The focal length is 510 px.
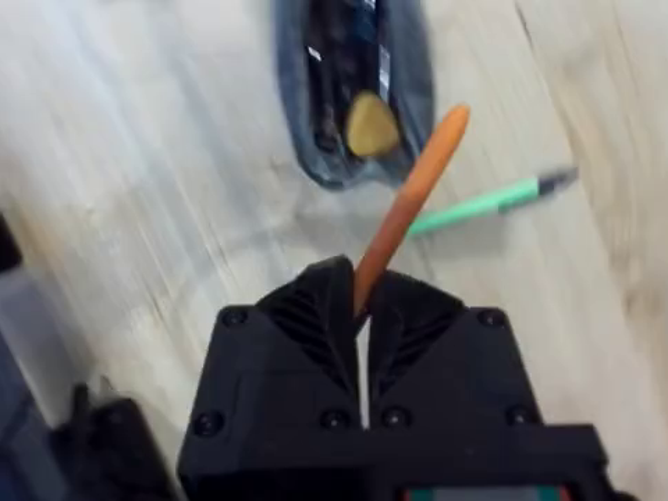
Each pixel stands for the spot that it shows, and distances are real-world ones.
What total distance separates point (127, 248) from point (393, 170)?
0.206 m

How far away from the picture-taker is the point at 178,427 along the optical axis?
40.7 cm

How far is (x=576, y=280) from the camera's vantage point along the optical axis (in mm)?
390

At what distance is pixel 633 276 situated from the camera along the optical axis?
1.278 feet

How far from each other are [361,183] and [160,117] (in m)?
0.154

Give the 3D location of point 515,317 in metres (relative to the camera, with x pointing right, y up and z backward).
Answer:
(0.143, -0.053, -0.394)

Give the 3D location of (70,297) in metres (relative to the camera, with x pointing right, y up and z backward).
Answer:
(-0.198, -0.035, -0.394)

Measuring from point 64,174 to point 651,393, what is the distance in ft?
1.597

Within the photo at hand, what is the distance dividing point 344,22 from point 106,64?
0.174 metres

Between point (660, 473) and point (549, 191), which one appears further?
point (660, 473)

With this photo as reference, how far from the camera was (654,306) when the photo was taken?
393 mm

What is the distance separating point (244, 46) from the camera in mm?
368

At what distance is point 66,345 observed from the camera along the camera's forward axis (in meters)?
0.399

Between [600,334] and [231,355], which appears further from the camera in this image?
[600,334]

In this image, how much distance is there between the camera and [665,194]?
1.248ft

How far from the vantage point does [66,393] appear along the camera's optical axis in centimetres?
40.4

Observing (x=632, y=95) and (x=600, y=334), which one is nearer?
(x=632, y=95)

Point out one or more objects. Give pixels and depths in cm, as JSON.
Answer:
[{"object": "bag", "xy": [354, 96], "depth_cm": 34.0}, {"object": "orange pen", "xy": [412, 194], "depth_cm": 18.7}]
